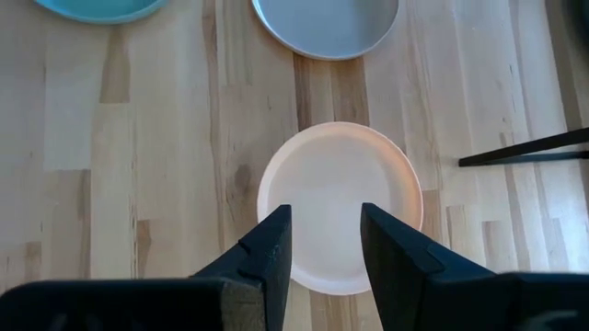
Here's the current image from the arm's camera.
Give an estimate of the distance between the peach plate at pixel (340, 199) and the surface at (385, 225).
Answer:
10.3 inches
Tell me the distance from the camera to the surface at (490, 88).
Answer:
15.5 inches
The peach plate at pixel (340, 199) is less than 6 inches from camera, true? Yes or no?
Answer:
no
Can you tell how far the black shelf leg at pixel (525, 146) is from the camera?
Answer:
10.9 inches
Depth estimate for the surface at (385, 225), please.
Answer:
3.4 inches
